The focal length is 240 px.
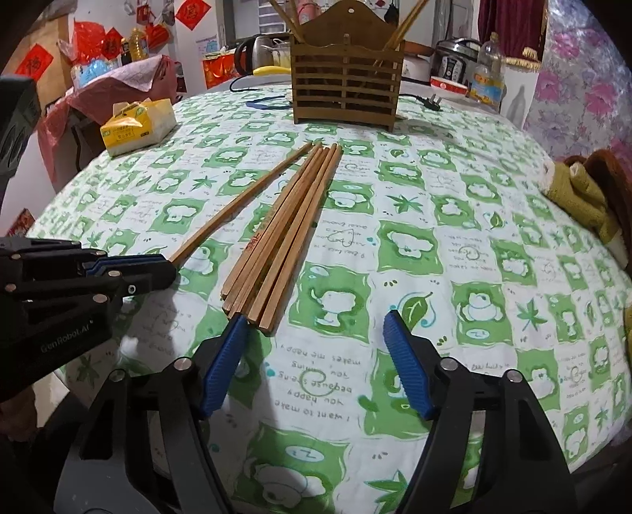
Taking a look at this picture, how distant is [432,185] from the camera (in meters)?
0.204

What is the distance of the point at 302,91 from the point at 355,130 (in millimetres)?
91

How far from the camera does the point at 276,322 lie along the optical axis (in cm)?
12.3

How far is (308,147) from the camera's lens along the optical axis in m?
0.249

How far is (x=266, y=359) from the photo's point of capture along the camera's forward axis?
0.109 m

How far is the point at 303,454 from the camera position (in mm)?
77

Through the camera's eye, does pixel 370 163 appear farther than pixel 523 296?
Yes

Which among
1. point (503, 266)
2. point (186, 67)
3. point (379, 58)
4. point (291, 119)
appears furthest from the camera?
point (186, 67)

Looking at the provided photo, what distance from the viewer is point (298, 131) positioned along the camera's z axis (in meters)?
0.284

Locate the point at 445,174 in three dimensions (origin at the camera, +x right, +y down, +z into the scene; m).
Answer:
(0.134, -0.082, 0.219)

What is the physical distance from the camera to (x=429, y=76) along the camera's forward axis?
668 mm

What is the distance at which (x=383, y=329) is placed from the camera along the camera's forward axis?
11.6 cm

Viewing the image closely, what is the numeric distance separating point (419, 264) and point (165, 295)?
16.3 centimetres

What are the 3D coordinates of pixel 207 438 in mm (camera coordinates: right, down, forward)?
(-50, 85, 79)

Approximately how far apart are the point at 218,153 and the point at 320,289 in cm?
21.2

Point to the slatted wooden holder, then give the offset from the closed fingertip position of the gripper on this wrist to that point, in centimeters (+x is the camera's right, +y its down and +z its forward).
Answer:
(348,91), offset (4.0, -25.0, 13.9)

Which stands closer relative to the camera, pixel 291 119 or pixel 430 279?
pixel 430 279

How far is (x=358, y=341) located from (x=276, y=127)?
0.938 ft
